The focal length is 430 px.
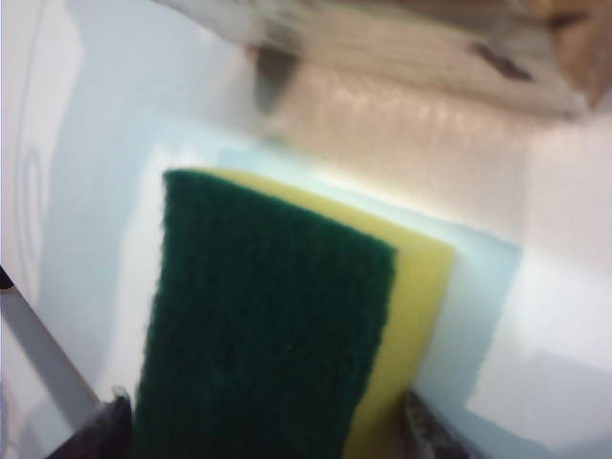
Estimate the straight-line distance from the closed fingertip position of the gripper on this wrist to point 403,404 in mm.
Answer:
29

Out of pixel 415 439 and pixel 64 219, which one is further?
pixel 64 219

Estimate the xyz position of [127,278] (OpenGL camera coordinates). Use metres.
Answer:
(-0.073, -0.020, -0.172)

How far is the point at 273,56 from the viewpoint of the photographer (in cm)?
11.8

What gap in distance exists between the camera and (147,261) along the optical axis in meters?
0.163

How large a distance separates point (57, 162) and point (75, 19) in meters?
0.064

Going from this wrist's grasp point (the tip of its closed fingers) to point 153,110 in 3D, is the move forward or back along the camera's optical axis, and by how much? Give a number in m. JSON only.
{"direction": "forward", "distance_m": 0.059}

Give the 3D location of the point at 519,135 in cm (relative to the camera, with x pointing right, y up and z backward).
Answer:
(3.9, 1.7, -8.1)

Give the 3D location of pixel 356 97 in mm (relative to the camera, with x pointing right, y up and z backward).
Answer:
(11, 31, -103)

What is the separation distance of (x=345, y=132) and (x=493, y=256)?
44 mm

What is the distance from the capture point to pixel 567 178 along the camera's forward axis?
7.7 centimetres

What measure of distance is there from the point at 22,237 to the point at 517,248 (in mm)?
250

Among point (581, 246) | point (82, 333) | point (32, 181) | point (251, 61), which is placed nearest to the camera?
point (581, 246)

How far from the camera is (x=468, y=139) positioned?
87 mm

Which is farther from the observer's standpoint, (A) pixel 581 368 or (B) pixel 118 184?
(B) pixel 118 184

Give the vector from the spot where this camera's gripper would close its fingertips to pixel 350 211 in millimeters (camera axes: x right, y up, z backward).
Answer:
(18, 41, -9)

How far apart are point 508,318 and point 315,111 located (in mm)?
65

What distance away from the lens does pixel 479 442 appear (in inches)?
3.50

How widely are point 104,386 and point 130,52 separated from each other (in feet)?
0.456

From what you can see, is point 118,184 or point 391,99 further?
point 118,184

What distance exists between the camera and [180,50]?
5.64 inches

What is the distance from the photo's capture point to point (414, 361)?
9.3cm

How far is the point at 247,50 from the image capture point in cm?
12.5

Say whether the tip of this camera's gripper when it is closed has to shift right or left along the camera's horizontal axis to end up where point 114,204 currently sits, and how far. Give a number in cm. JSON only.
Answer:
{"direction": "left", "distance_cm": 7.0}

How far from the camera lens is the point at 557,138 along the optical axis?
0.077 meters

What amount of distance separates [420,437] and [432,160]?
55mm

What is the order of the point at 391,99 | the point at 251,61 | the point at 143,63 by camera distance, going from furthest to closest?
1. the point at 143,63
2. the point at 251,61
3. the point at 391,99
